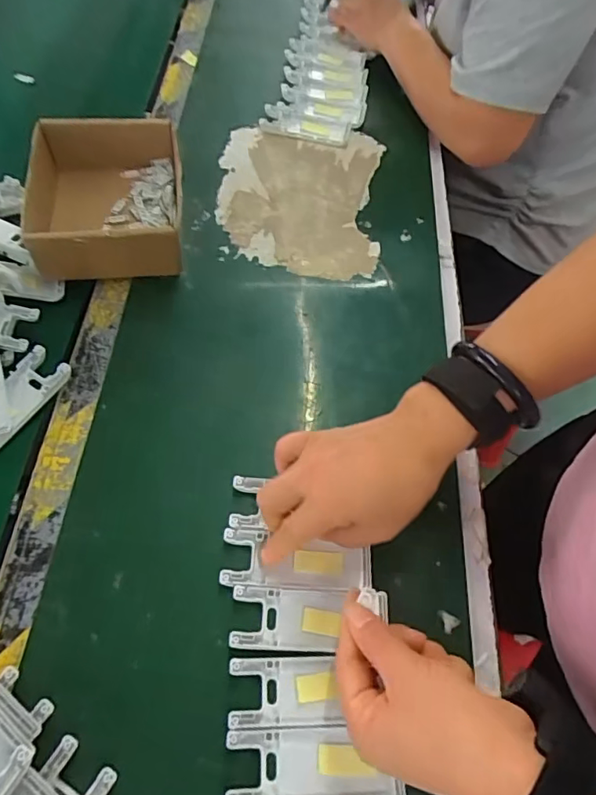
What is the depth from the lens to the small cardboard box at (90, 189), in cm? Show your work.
Edge pixels: (101, 119), (101, 280)
True size across the view: about 15.7 cm
Size in pixels = 280 - 119 = 161 px
Focal length: about 530 px
Depth = focal length * true size / size in pixels = 530 * 15.7 / 161 = 51.7 cm
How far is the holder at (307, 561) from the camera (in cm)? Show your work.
Edge pixels: (219, 575), (371, 579)
True size across the view: about 10.9 cm
Size in pixels = sqrt((371 - 219)^2 + (579 - 575)^2) = 152 px
Depth = focal length * true size / size in pixels = 530 * 10.9 / 152 = 38.0 cm
